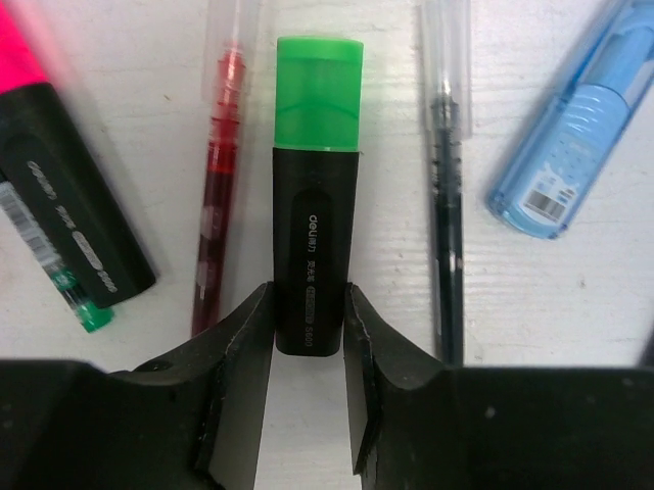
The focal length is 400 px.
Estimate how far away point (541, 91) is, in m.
0.132
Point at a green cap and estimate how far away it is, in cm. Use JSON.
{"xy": [319, 68], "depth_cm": 11.4}
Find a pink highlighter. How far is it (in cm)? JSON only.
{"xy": [48, 165], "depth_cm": 12.3}
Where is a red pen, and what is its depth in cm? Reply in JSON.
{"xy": [232, 22], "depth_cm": 12.6}
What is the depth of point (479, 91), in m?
0.132
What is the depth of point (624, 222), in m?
0.144
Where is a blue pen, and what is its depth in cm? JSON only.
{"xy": [544, 186], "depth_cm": 12.7}
